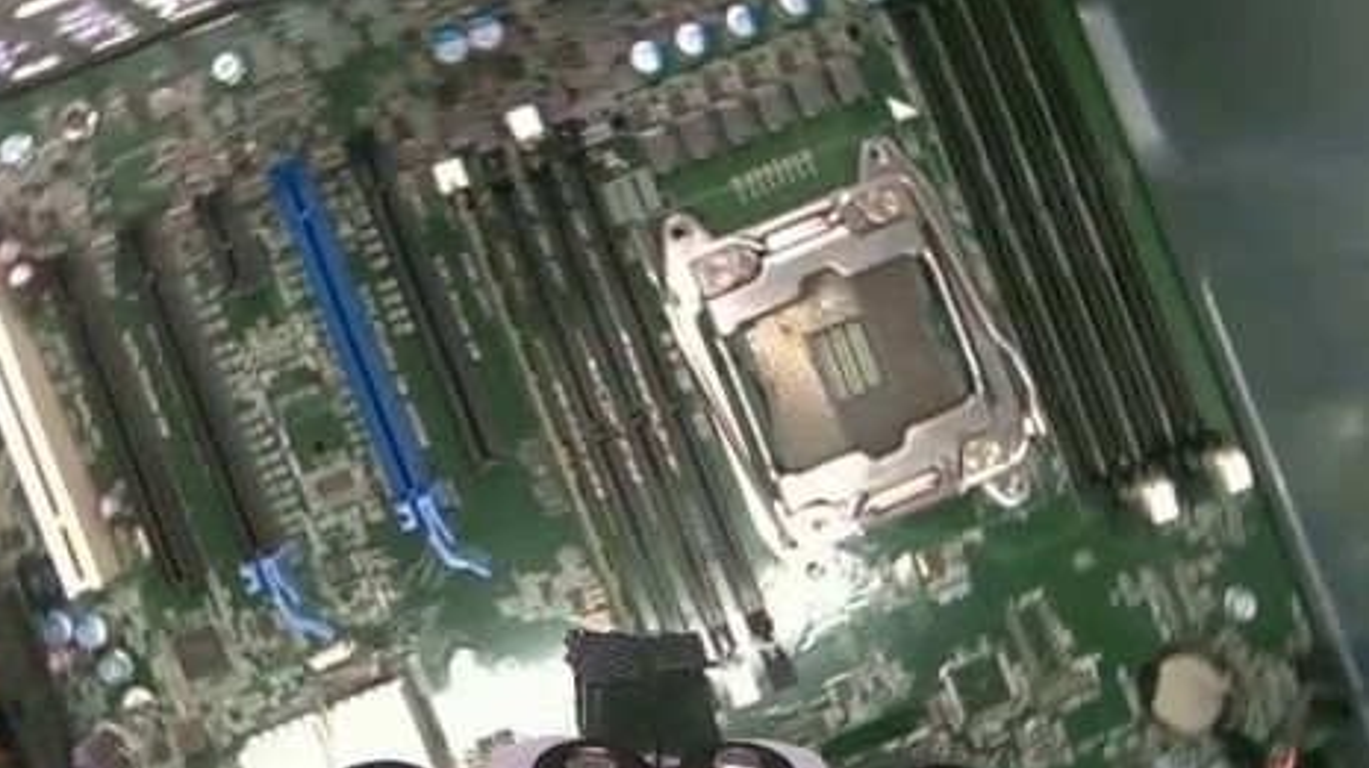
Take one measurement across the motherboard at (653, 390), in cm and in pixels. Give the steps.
True size ≈ 30.9 cm
Opposite edges: (36, 637), (1140, 196)
Size in pixels = √((1140 − 36)² + (637 − 196)²) = 1189 px
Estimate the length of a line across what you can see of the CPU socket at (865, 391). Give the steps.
True size ≈ 8.3 cm
Opposite edges: (796, 209), (911, 509)
Size in pixels = √((911 − 796)² + (509 − 209)²) = 321 px
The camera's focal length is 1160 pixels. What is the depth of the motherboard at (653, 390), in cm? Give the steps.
Distance = focal length × true size ÷ size in pixels = 1160 × 30.9 ÷ 1189 = 30.1 cm
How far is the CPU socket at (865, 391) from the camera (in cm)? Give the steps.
Distance = focal length × true size ÷ size in pixels = 1160 × 8.3 ÷ 321 = 30.0 cm
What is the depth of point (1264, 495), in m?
0.309
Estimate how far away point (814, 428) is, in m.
0.301
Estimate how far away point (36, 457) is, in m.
0.284
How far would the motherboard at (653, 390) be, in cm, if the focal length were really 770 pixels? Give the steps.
Distance = focal length × true size ÷ size in pixels = 770 × 30.9 ÷ 1189 = 20.0 cm
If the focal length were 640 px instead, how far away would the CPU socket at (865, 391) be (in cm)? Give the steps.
Distance = focal length × true size ÷ size in pixels = 640 × 8.3 ÷ 321 = 16.5 cm
